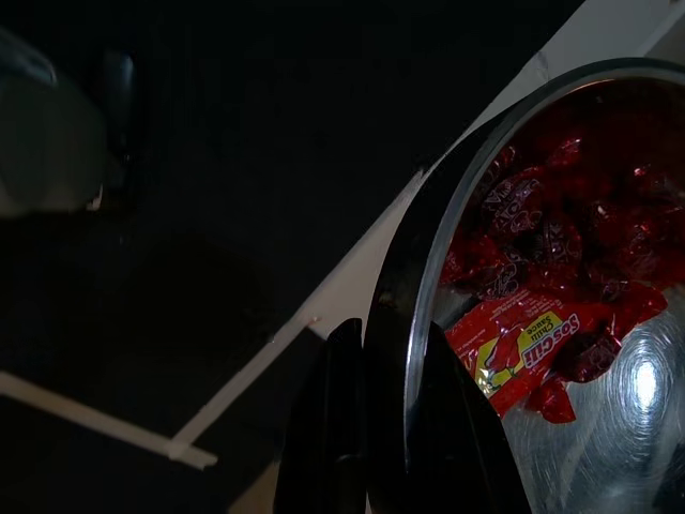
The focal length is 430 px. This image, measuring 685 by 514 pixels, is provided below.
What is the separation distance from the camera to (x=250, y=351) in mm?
669

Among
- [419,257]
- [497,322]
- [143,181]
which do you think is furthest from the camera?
[143,181]

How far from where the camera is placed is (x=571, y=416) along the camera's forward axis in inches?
6.50

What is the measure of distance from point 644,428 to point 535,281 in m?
0.092

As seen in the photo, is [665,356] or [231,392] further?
[231,392]

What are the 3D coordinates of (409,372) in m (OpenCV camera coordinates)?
(0.012, 0.022, 0.080)

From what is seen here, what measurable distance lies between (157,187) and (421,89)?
0.383m

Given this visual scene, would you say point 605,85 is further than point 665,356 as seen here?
No

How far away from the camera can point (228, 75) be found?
1.797ft

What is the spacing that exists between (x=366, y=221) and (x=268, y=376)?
292mm

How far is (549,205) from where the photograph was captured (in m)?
0.151

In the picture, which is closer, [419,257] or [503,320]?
[419,257]

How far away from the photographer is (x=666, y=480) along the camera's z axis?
7.43 inches

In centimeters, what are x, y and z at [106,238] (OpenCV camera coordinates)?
(-31.1, -1.8, 56.8)

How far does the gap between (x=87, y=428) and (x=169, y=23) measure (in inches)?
22.72

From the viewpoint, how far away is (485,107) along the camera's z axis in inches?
25.20

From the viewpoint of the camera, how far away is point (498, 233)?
0.141 meters

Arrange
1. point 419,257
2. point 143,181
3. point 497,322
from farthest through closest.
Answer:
1. point 143,181
2. point 497,322
3. point 419,257

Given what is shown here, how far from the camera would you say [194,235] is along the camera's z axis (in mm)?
600

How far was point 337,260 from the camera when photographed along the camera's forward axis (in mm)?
660

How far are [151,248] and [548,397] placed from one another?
1.798ft

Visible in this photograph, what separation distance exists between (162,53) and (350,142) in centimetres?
26.0

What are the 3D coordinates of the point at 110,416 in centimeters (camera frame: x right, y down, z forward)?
(-34.6, 24.5, 64.4)
